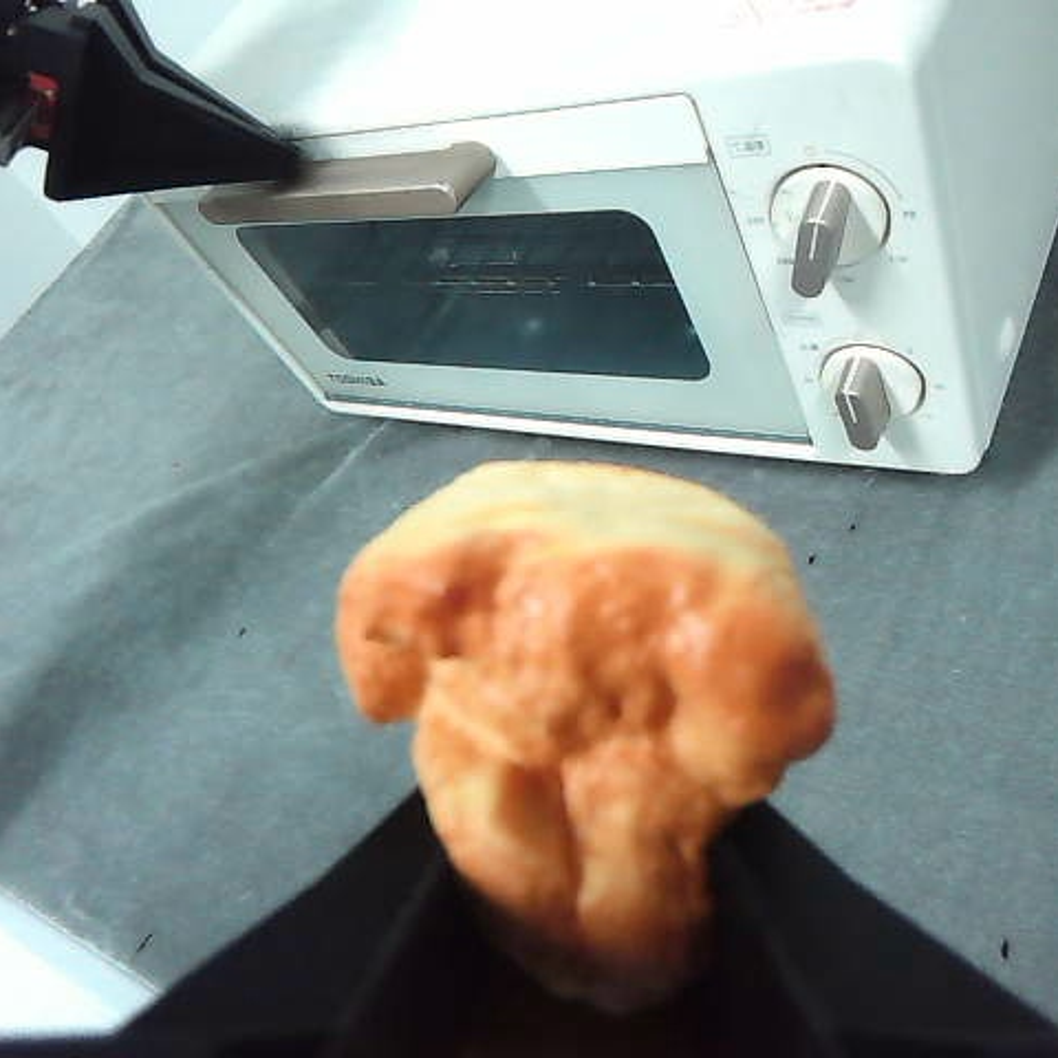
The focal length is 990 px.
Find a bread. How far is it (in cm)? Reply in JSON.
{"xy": [587, 686], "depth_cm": 8.3}
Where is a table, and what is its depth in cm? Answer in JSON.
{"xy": [1045, 726], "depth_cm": 34.0}
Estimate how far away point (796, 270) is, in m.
0.300
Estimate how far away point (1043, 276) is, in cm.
45.3
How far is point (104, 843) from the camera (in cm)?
48.1
